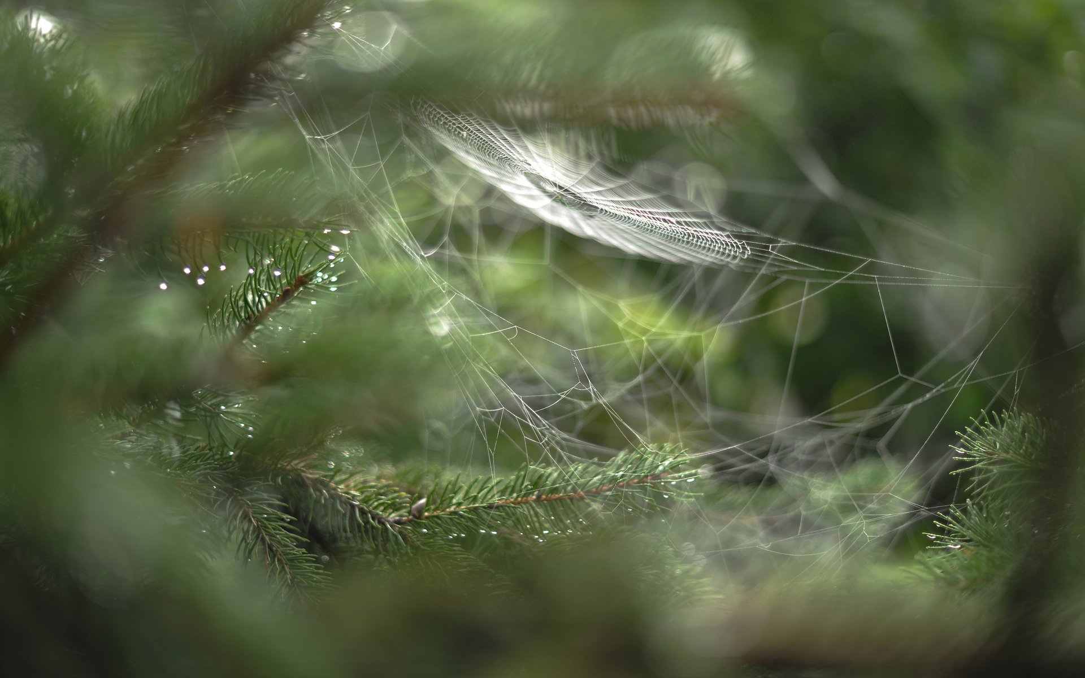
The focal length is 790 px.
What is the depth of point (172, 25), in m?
0.236
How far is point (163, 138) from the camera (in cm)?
22.2
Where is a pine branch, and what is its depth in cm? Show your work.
Position in the image: (554, 496)
Endpoints: (399, 520), (692, 474)
Size in pixels = √((692 − 399)² + (520 − 474)²) = 297 px
Physical size ≈ 10.0 cm
Distance = focal length × physical size ÷ size in pixels = 790 × 10.0 ÷ 297 = 26.6 cm
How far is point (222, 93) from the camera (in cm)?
22.7
